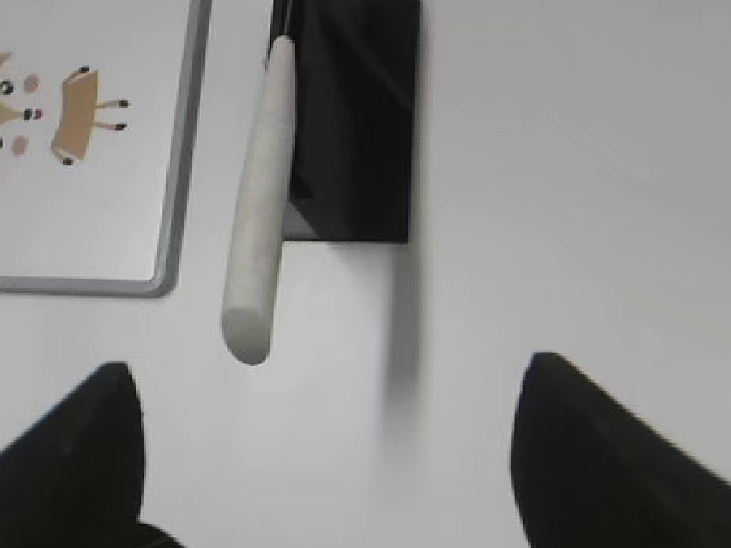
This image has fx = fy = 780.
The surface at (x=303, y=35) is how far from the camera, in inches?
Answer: Around 13.0 in.
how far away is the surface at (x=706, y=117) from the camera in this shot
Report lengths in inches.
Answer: Around 16.4 in.
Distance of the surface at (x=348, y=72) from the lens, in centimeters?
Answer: Around 38.7 cm.
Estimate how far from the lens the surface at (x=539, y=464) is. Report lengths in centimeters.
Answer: Around 11.0 cm.
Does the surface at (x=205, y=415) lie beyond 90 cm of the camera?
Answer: Nope.
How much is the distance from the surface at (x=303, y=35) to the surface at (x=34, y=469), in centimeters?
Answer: Around 27.5 cm.
